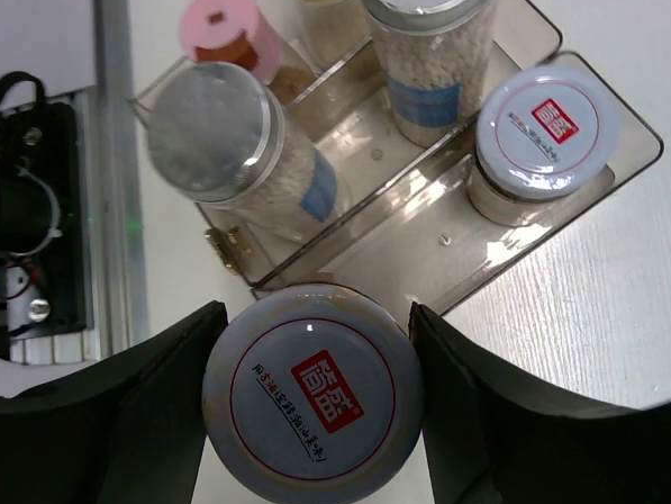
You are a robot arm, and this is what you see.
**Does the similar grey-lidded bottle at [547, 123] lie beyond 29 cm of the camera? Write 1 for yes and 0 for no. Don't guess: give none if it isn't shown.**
0

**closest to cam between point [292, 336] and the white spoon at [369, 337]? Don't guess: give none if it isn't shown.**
none

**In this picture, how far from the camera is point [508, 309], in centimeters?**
28.8

